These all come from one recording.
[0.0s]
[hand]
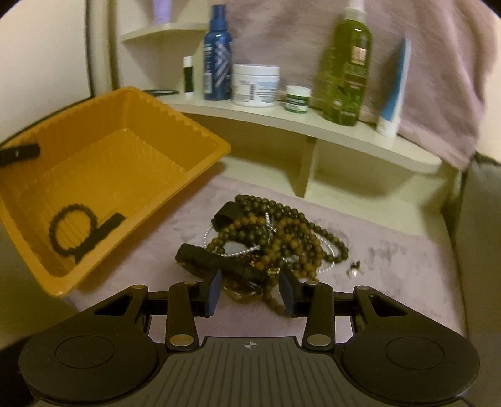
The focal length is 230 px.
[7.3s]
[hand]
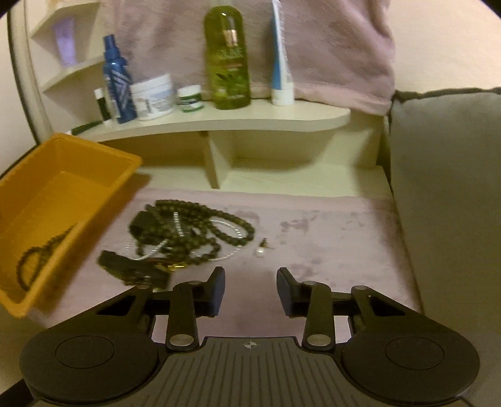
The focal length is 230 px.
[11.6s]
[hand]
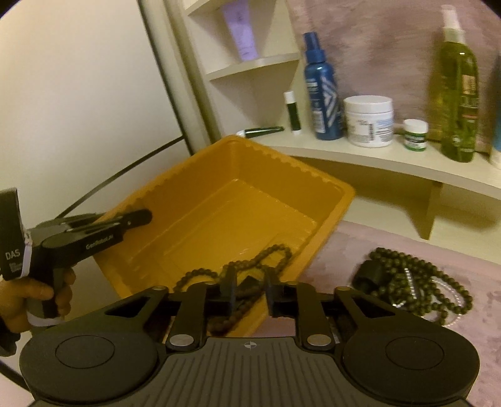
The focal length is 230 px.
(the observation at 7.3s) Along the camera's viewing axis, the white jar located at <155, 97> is 26.7 cm out.
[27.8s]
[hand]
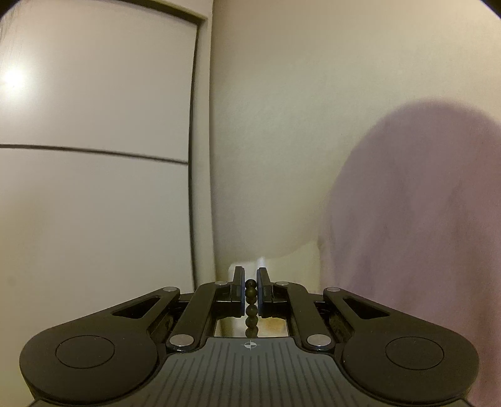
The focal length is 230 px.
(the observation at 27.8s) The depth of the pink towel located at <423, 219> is 24.2 cm.
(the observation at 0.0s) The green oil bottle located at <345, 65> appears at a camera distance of 20.8 cm.
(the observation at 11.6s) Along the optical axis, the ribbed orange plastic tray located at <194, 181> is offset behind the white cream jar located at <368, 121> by 9.1 cm.
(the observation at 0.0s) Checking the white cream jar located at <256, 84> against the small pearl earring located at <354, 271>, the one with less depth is the small pearl earring.
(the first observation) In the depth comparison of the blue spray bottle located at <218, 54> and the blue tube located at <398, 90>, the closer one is the blue tube.
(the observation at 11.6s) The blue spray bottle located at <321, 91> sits 25.7 cm from the camera.
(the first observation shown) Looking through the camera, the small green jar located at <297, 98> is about 26.3 cm away.
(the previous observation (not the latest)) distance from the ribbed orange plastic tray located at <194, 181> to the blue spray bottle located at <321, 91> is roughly 21.2 cm
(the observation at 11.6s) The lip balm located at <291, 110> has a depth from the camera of 32.4 cm.
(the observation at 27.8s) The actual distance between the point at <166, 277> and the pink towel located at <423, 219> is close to 54.6 cm.
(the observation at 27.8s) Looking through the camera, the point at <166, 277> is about 54.1 cm away.
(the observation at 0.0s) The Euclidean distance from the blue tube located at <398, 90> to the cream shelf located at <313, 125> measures 11.6 cm.
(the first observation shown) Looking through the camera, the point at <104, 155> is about 28.9 cm away.
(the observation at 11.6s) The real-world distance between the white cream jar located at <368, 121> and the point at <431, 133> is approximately 9.6 cm.
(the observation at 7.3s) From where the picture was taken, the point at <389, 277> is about 18.0 cm away.
